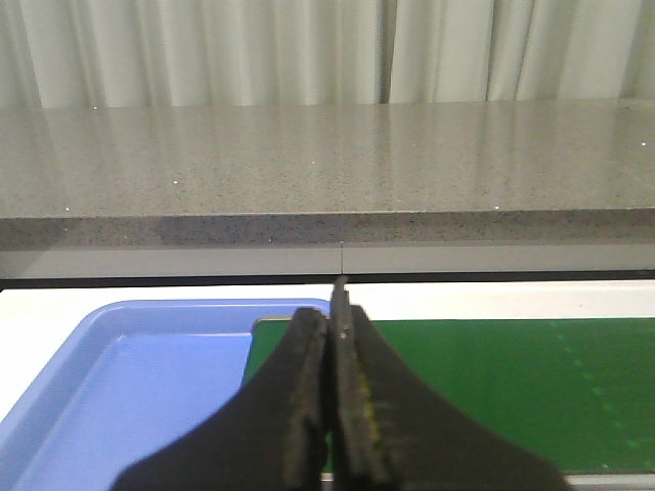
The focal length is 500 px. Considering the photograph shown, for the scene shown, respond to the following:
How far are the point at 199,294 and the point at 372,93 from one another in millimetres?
732

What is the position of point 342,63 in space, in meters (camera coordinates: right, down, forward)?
(0.032, -0.368, 1.165)

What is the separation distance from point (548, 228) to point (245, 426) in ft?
1.90

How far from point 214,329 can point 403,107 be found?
75.7 centimetres

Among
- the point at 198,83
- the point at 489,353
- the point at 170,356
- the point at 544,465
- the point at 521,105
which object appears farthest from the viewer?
the point at 198,83

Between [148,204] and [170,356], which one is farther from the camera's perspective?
[148,204]

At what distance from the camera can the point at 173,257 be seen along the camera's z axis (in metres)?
0.61

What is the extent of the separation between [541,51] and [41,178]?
103.6cm

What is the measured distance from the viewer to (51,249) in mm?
602

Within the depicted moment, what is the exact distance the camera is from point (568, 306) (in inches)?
21.93

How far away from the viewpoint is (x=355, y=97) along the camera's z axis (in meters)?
1.18

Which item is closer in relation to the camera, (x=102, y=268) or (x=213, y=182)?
(x=102, y=268)

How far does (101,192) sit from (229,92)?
23.35 inches

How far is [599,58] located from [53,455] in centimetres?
125.6

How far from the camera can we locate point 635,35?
1116mm

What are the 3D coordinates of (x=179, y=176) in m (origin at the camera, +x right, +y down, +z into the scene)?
(-0.210, -0.065, 0.711)

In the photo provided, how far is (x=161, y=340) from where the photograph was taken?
0.52m

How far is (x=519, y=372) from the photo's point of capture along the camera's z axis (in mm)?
368

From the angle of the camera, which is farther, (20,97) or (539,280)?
(20,97)

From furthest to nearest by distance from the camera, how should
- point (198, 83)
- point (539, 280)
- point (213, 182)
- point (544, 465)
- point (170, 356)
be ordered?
point (198, 83)
point (213, 182)
point (539, 280)
point (170, 356)
point (544, 465)

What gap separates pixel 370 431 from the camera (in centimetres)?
6.8

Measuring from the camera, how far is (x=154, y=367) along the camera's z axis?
479 mm

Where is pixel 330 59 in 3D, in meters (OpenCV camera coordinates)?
(0.004, -0.374, 1.156)
